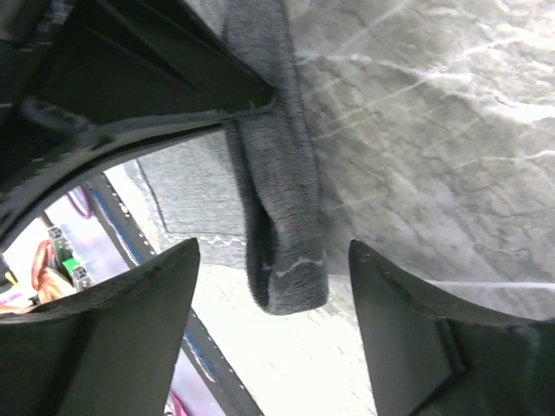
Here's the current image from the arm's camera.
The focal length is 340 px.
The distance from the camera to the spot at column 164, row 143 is 0.14 m.
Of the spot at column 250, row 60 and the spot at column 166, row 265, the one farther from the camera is the spot at column 250, row 60.
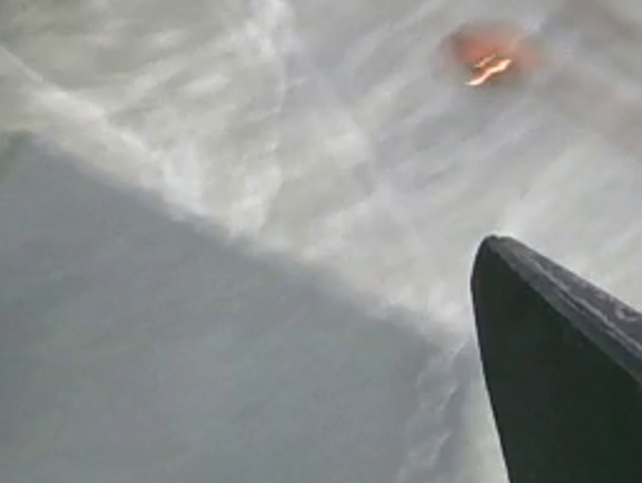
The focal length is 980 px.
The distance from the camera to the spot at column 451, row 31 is 0.63 m.
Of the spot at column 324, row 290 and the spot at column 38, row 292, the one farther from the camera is the spot at column 324, row 290.
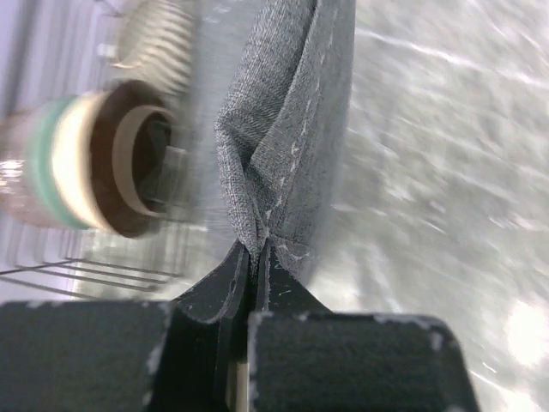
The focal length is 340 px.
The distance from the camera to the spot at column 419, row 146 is 0.33 m.
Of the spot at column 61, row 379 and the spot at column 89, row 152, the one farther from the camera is the spot at column 89, row 152.
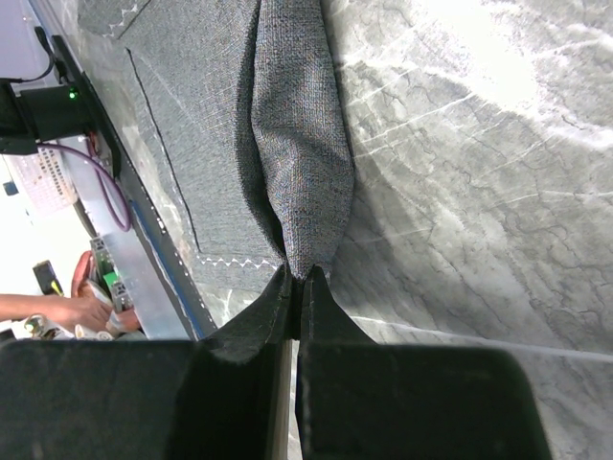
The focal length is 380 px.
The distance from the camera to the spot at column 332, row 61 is 0.14 m.
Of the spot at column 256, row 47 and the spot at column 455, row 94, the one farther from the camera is the spot at column 256, row 47.
